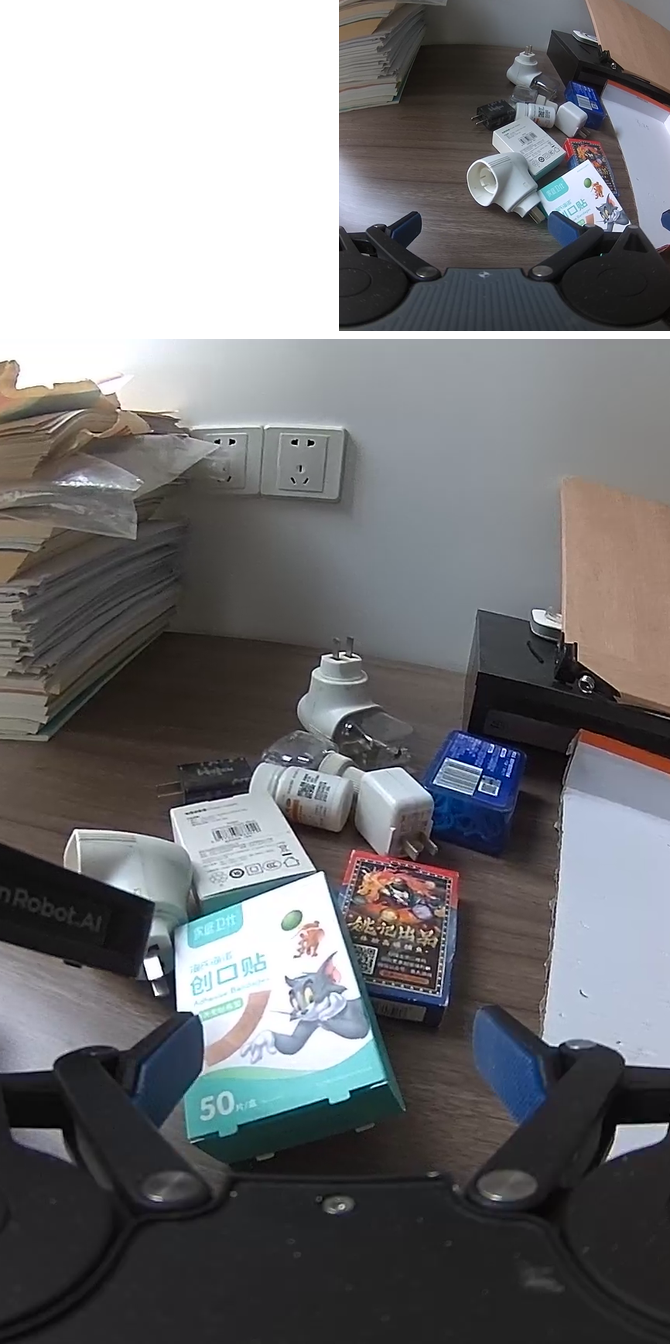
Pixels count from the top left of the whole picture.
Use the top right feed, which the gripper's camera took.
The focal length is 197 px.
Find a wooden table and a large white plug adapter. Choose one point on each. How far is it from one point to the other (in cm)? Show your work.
Wooden table: pixel (381, 157), depth ≈ 24.2 cm
Large white plug adapter: pixel (502, 183), depth ≈ 17.6 cm
Difference across the image ≈ 16.1 cm
Depth difference = 24.2 - 17.6 = 6.6 cm
Distance = sqrt(difference across the image^2 + depth difference^2) = sqrt(16.1^2 + 6.6^2) = 17.4 cm
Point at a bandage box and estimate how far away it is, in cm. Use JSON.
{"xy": [583, 199], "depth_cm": 17.7}
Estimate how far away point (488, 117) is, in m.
0.264
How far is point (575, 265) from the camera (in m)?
0.058
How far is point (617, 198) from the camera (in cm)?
22.8
